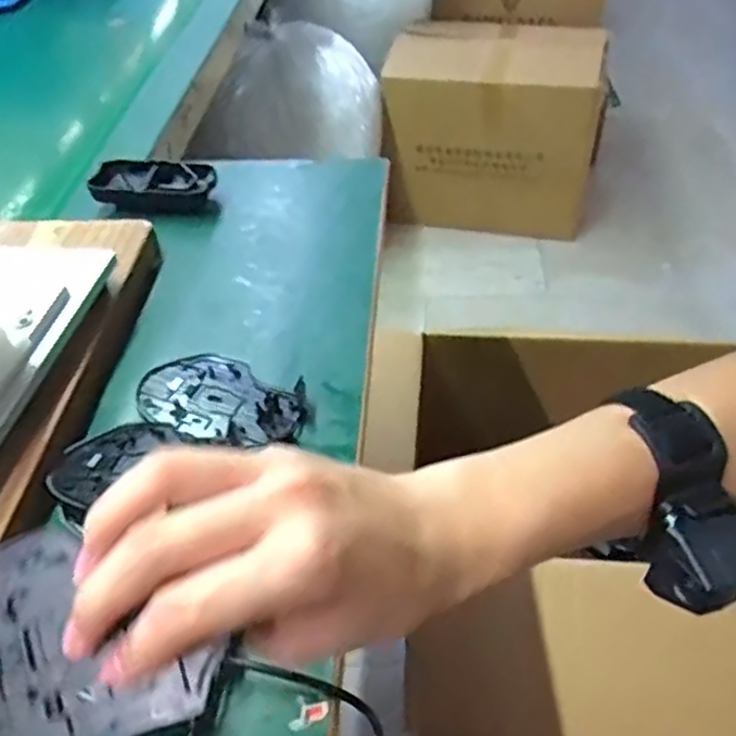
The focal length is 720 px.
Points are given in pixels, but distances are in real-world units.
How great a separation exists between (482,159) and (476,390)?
2.973ft

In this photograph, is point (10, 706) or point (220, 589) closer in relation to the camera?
point (220, 589)

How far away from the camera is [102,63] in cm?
138.0

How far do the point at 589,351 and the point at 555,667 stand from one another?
464 mm

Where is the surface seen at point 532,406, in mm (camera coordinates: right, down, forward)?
(243, 57, 1070)

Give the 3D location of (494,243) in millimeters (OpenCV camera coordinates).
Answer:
(333, -327, 1906)

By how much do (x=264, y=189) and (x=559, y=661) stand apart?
0.542 m

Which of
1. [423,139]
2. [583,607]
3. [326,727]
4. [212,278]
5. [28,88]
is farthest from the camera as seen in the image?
[423,139]

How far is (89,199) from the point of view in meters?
0.664

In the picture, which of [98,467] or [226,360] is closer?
[98,467]

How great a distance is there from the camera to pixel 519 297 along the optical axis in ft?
6.278

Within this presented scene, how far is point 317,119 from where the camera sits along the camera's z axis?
57.38 inches

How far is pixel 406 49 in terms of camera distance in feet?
5.462

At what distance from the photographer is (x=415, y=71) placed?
171.4 cm

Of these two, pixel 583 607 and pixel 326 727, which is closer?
pixel 326 727

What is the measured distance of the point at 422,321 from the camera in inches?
74.33

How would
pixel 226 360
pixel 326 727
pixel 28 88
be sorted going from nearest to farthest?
pixel 326 727
pixel 226 360
pixel 28 88

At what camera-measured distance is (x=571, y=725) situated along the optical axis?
713 mm

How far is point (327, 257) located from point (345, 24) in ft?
4.633

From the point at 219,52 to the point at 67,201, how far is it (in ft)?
1.477

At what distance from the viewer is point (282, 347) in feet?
1.784

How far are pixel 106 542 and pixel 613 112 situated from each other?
257.8 cm

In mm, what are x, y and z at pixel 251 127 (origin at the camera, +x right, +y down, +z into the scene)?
(-237, -487, 1468)
